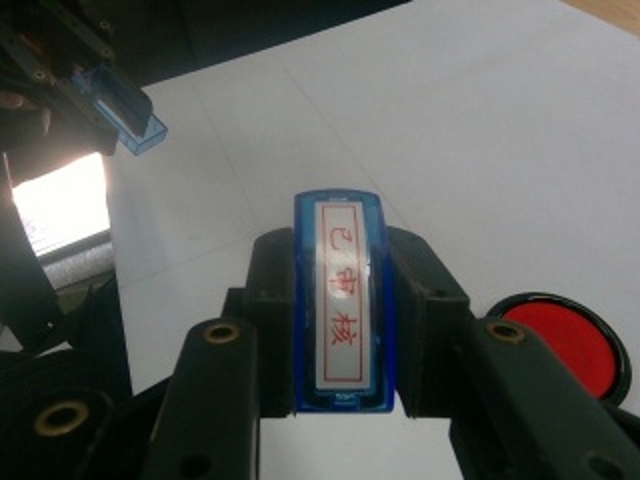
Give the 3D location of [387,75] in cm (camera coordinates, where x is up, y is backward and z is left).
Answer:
(15.8, -41.9, -6.3)

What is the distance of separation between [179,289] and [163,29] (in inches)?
42.23

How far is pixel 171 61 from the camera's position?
1180 millimetres

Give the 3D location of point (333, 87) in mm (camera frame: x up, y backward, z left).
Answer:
(146, -417, -12)

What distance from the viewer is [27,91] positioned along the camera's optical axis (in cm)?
21.2

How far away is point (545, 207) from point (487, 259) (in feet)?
0.204

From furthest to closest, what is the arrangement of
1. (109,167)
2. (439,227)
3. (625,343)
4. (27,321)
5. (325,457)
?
(27,321)
(109,167)
(439,227)
(625,343)
(325,457)

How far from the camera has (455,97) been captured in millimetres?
385

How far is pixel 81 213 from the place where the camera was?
1340 mm

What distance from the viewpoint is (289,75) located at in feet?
1.440

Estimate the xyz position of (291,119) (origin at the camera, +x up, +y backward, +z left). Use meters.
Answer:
(0.109, -0.392, 0.027)

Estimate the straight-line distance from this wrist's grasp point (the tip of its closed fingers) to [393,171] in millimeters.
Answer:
238

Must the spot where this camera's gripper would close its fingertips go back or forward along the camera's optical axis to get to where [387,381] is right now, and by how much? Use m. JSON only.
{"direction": "back", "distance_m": 0.026}

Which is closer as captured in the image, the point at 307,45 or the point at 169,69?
the point at 307,45

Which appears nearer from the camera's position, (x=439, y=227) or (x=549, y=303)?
(x=549, y=303)

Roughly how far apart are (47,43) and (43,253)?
121.9cm

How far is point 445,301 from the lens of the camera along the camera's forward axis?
0.245 ft

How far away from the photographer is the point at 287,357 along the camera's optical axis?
0.252 feet

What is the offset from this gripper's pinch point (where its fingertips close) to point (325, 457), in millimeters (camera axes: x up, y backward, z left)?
(-102, -103, 1)

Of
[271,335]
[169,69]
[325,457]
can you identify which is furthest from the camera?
[169,69]

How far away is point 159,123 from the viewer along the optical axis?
24.6cm

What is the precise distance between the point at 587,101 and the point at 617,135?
0.145 feet

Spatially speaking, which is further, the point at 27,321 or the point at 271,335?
the point at 27,321

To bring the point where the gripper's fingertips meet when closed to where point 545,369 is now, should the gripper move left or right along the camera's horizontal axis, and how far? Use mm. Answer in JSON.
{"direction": "right", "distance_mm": 29}

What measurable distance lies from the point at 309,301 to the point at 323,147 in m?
0.291

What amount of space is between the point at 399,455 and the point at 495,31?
1.358 feet

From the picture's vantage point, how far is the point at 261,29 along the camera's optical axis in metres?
1.180
